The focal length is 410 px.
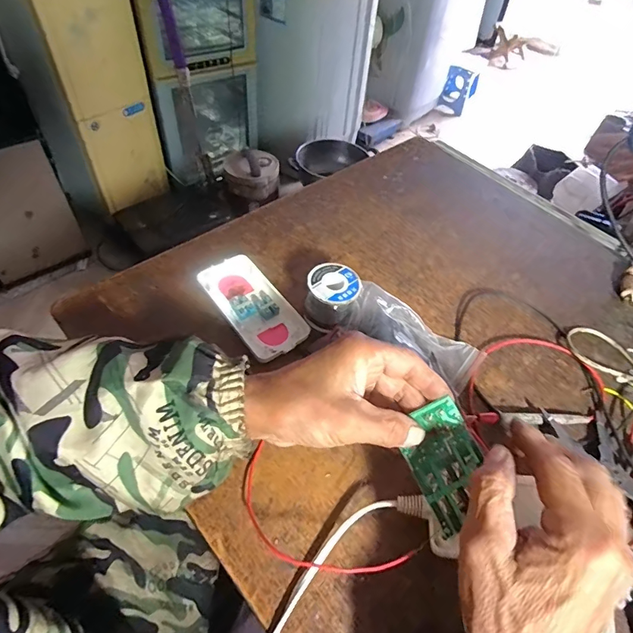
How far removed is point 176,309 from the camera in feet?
1.380

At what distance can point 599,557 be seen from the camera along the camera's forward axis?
0.198 meters

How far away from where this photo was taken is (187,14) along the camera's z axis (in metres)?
1.488

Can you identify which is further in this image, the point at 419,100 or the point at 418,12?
the point at 419,100

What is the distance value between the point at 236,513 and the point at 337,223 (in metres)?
0.355

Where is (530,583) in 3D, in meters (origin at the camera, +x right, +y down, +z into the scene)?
(0.108, 0.135, 0.208)

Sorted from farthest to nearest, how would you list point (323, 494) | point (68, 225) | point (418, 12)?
1. point (418, 12)
2. point (68, 225)
3. point (323, 494)

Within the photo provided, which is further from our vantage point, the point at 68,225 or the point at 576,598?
the point at 68,225

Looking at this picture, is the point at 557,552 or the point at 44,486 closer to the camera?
the point at 557,552

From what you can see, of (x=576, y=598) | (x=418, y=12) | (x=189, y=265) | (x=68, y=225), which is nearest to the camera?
(x=576, y=598)

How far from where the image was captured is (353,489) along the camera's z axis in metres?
0.331

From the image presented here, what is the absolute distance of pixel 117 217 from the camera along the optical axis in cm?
148.7

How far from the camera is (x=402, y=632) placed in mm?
284

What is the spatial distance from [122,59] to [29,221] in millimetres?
563

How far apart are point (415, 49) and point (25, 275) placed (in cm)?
202.5

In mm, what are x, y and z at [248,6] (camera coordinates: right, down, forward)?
(-229, -1050, 1394)

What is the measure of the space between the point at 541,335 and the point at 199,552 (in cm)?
49.9

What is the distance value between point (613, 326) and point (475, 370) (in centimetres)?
20.2

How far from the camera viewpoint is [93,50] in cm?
115.5

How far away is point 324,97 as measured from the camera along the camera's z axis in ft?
5.682

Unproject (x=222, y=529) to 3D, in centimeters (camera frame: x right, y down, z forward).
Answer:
(-7.0, 15.8, 30.5)

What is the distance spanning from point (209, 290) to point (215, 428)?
18.2 cm

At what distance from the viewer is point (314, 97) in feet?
5.606
